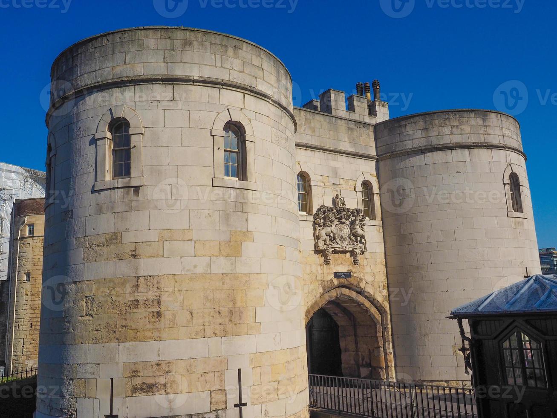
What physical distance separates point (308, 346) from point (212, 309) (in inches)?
410

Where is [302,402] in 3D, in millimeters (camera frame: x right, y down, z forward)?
(634, 5047, 12695)

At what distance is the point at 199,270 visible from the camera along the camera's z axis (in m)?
11.3

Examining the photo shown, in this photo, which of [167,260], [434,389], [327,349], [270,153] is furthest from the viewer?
[327,349]

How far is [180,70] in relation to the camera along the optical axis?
12078mm

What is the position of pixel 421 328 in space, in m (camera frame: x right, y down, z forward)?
(5.18, 4.32, 17.58)

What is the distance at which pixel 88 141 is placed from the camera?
39.4 feet

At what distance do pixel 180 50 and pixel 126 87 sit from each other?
163cm

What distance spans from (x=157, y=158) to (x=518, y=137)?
15459 millimetres

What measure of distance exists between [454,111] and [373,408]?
11.8 meters

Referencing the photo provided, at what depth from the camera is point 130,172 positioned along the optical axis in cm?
1166

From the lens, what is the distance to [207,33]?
1254 centimetres

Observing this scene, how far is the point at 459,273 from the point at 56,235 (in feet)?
44.0

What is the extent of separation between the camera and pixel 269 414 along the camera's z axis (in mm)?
11500

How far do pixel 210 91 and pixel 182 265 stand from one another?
14.6 ft

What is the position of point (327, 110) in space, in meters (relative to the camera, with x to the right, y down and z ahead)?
(2.06, -4.11, 20.25)

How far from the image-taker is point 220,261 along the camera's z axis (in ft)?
37.9

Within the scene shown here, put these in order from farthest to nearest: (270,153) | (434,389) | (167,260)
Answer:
1. (434,389)
2. (270,153)
3. (167,260)

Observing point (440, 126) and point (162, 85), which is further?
point (440, 126)

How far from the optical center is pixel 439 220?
1814 centimetres

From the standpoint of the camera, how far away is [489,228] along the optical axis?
18.0 metres

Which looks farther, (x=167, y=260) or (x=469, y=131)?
(x=469, y=131)
